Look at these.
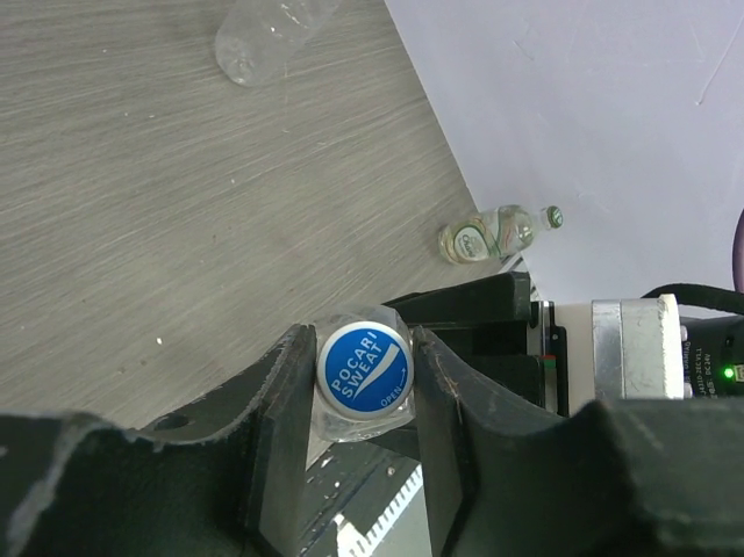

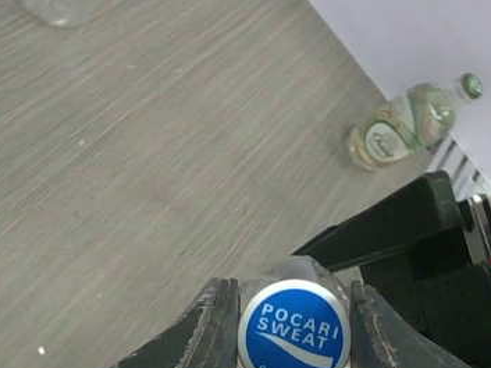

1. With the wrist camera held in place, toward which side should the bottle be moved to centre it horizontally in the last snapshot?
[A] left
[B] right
A
